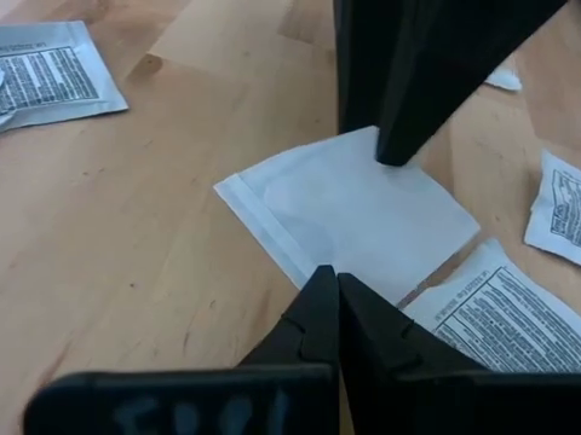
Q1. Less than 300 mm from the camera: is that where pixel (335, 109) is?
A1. yes

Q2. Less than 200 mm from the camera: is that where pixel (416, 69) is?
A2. yes

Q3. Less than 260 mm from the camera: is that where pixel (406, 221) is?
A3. yes

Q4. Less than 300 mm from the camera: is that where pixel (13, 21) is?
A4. yes

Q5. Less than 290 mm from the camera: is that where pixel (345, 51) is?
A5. yes

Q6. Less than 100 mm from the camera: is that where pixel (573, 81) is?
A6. no

